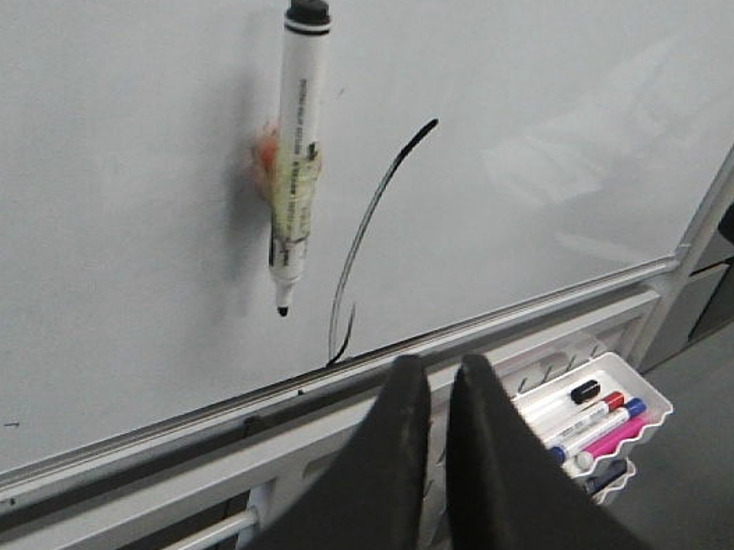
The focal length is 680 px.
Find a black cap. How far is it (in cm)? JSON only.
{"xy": [308, 10], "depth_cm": 22.7}
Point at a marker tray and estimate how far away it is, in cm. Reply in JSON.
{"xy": [607, 369], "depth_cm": 71.3}
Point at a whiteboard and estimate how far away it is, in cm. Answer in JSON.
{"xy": [589, 49], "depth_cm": 38.1}
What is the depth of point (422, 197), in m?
0.35
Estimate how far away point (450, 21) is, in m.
0.30
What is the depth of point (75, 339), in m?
0.26
